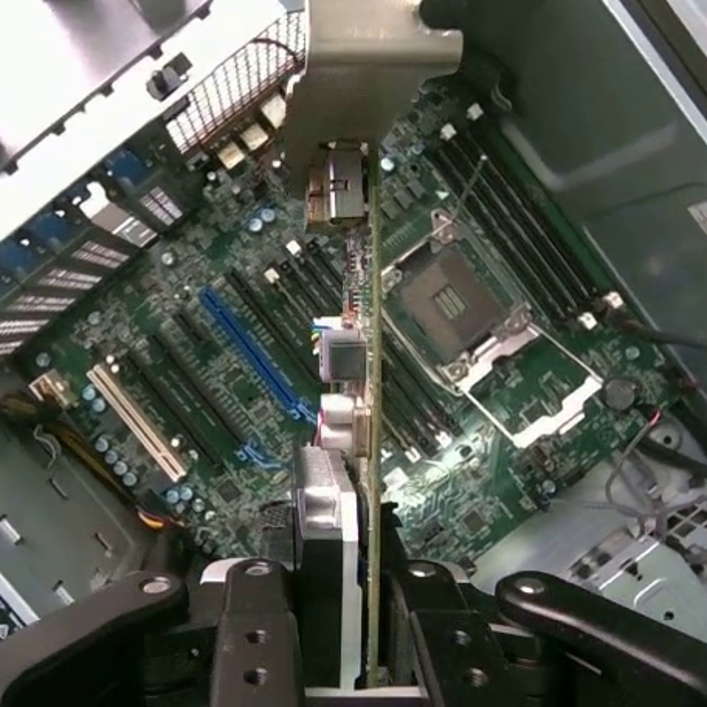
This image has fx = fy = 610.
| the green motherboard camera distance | 15 inches |
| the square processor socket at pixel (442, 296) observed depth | 15 inches |
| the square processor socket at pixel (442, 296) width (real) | 3 inches |
